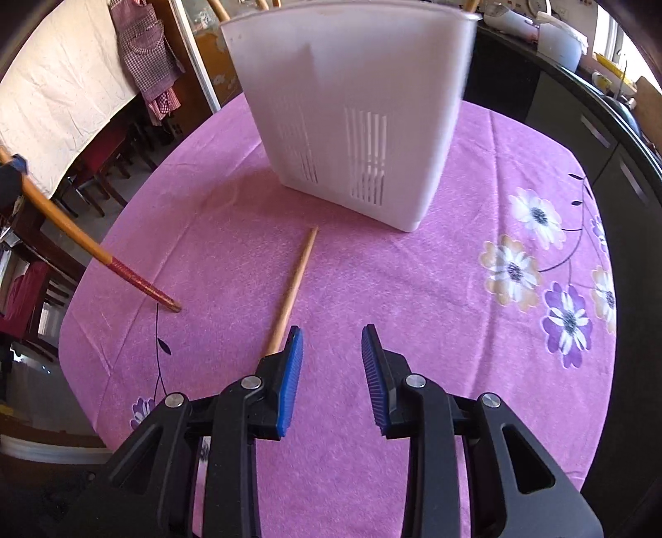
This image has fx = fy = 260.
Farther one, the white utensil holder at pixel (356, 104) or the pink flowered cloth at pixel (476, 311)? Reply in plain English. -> Measured from the camera, the farther of the white utensil holder at pixel (356, 104) and the pink flowered cloth at pixel (476, 311) is the pink flowered cloth.
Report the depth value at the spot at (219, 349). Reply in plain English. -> In this image, the depth of the spot at (219, 349) is roughly 16.2 centimeters.
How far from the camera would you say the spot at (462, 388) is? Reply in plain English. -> In this image, the depth of the spot at (462, 388) is roughly 13.4 centimeters.
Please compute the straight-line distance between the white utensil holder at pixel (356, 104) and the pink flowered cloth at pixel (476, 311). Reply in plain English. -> The 3D distance between the white utensil holder at pixel (356, 104) and the pink flowered cloth at pixel (476, 311) comes to 15.0 centimeters.
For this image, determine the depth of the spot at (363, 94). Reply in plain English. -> The spot at (363, 94) is at a depth of 10.2 centimeters.
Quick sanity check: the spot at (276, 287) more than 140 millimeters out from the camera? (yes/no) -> yes
